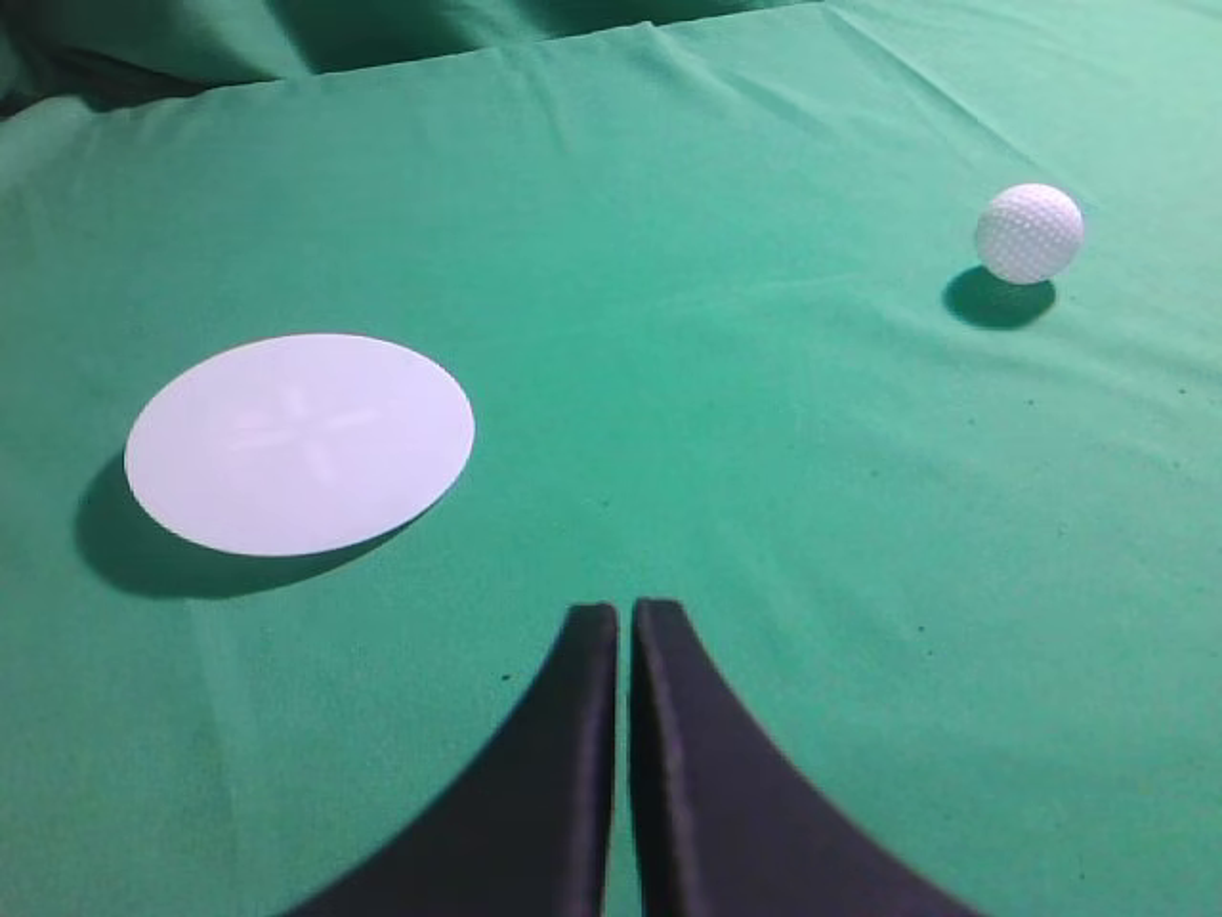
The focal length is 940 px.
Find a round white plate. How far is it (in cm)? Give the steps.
Position in the image: (298, 444)
Edges: (126, 445), (472, 445)
Size in the image = 472 - 126 = 346 px
Actual size ≈ 11.9 cm
Depth = focal length * actual size / size in the image = 940 * 11.9 / 346 = 32.3 cm
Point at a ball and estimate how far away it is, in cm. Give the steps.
Position in the image: (1028, 230)
Edges: (1030, 184), (1030, 283)
Size in the image = 283 - 184 = 99 px
Actual size ≈ 3.9 cm
Depth = focal length * actual size / size in the image = 940 * 3.9 / 99 = 37.0 cm
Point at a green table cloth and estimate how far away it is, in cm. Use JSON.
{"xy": [923, 488], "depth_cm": 30.9}
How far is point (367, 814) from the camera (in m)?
0.236
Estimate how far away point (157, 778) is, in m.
0.247
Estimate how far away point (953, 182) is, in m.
0.467
